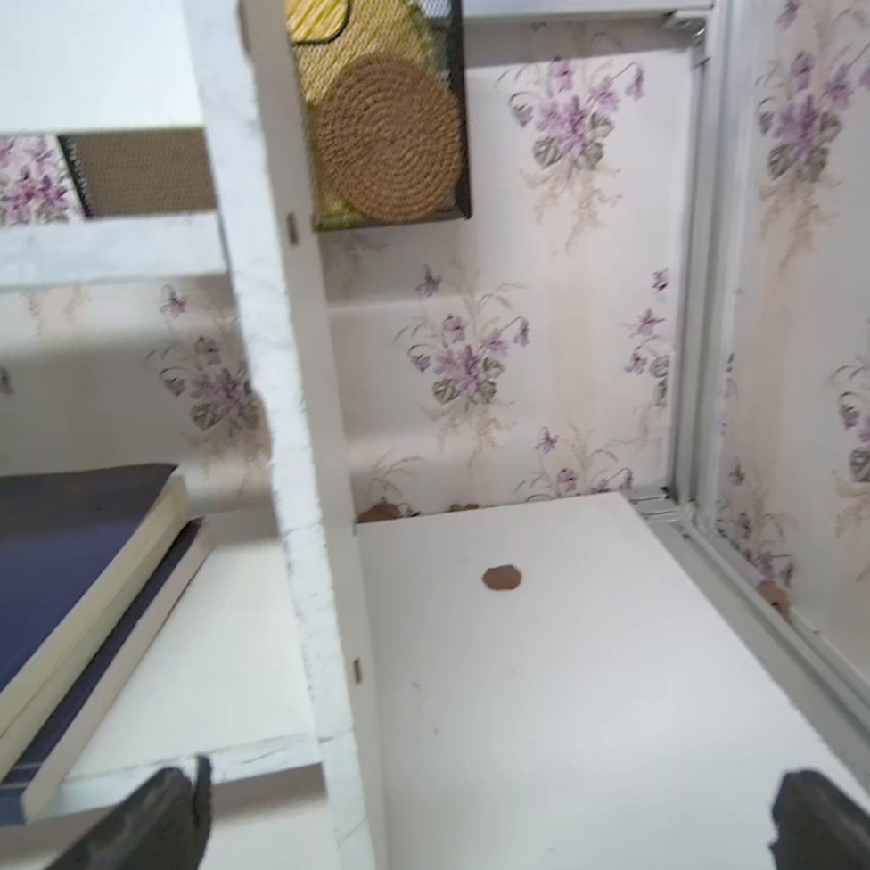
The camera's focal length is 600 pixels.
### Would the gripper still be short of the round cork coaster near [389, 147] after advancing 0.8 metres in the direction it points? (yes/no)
no

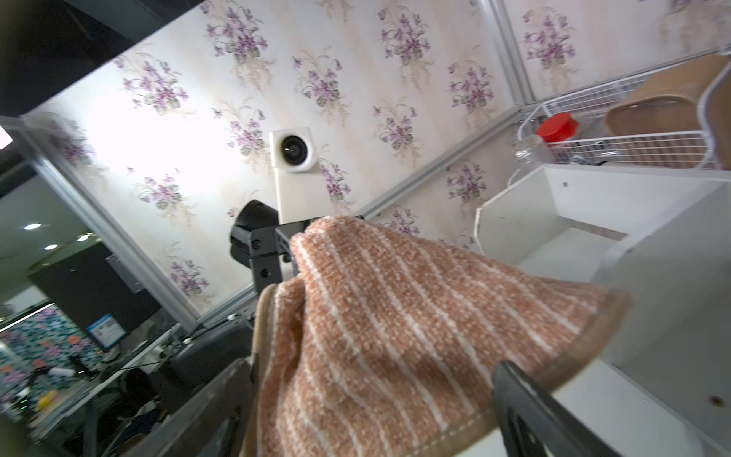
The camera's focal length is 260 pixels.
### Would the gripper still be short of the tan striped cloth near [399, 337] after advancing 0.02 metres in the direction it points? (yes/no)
no

